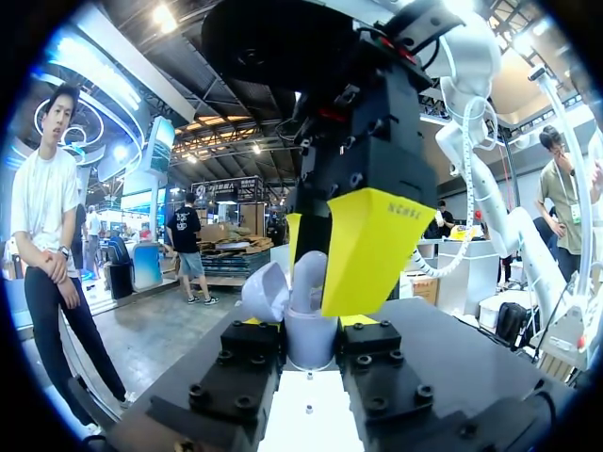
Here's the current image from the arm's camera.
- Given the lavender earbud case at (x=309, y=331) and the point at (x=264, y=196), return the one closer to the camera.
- the lavender earbud case at (x=309, y=331)
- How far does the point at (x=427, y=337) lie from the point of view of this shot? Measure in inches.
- 14.1 inches
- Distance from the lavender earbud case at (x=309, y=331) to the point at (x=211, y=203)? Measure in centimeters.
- 623.1 centimeters
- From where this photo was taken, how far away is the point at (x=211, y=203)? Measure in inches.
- 215.1 inches
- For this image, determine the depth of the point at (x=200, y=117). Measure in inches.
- 182.6 inches
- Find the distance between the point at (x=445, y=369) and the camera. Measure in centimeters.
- 22.7 centimeters
